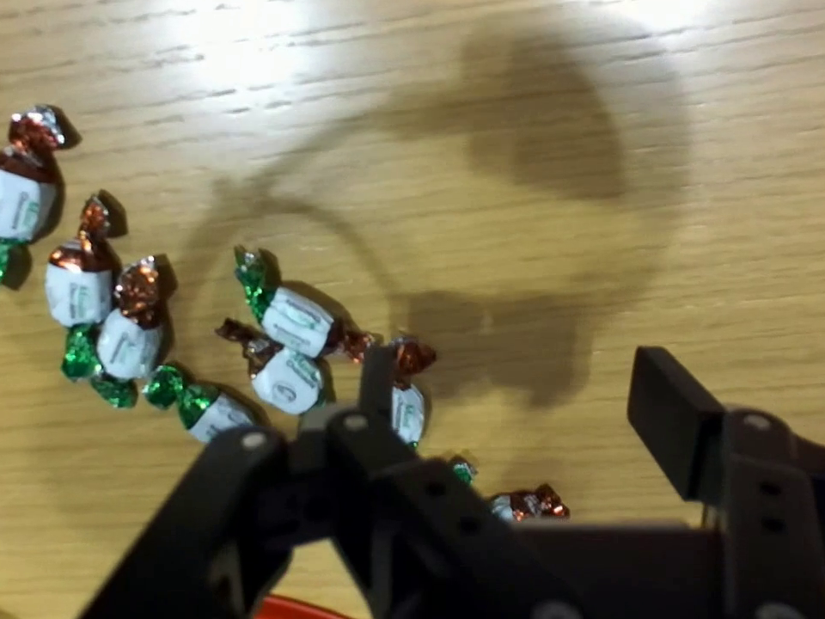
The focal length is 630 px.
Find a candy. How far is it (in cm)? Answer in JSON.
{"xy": [297, 323], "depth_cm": 20.7}
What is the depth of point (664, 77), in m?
0.191
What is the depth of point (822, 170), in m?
0.199
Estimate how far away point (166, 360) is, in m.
0.232
